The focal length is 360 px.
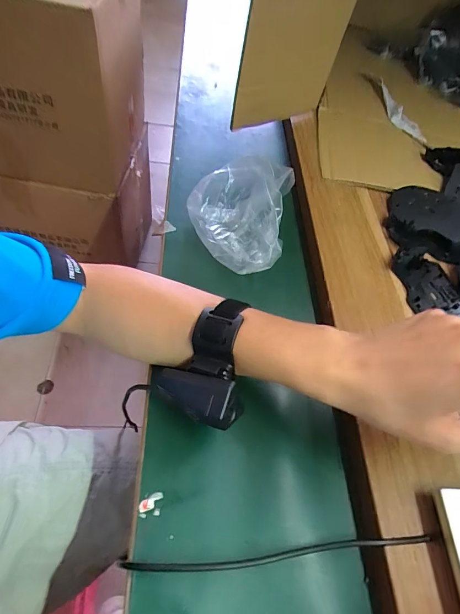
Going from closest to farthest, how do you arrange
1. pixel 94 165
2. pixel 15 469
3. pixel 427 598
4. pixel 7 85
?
pixel 427 598, pixel 15 469, pixel 7 85, pixel 94 165

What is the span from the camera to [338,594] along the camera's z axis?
0.27 metres

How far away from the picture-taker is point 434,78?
31.71 inches

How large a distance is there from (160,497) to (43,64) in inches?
29.96

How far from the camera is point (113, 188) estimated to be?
3.054ft

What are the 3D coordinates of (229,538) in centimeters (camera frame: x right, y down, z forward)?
(0.0, 17.9, 28.2)

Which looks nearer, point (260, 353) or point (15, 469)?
point (260, 353)

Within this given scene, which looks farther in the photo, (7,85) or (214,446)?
(7,85)

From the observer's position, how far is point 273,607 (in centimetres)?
26.0

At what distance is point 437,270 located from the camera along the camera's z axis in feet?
1.42

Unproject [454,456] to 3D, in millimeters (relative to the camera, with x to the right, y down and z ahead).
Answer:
(191, 127, 309)

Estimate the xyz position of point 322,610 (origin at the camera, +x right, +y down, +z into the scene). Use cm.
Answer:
(6.7, 21.9, 26.1)

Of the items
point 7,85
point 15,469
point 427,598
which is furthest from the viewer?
point 7,85

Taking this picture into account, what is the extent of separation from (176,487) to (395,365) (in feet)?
0.64

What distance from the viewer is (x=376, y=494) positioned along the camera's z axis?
0.28m

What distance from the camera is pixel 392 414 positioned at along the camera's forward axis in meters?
0.24

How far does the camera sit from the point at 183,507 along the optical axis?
0.29 meters

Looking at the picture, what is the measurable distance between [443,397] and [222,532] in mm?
192

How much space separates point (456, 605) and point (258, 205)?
383mm

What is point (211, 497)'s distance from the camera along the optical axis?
29.5 cm

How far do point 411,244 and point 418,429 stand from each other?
0.896 ft

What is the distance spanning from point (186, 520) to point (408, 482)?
7.12 inches
